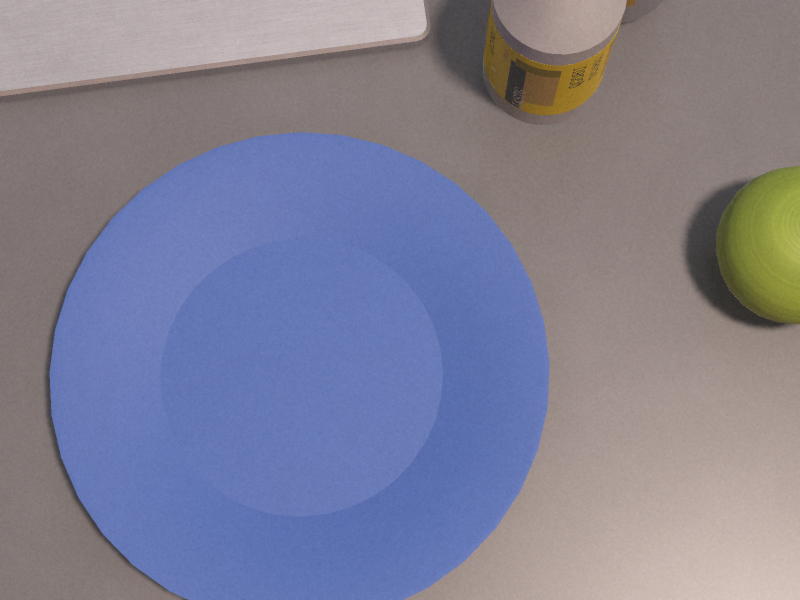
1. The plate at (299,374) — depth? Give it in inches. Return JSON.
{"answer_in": 29.7}
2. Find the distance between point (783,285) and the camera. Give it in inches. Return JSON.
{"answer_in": 27.8}
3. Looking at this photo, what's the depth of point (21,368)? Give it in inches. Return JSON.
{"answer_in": 29.9}
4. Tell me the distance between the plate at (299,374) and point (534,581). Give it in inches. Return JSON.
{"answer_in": 6.1}
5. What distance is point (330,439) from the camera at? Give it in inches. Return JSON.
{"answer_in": 29.4}
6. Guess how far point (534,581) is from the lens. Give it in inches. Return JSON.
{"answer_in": 28.9}
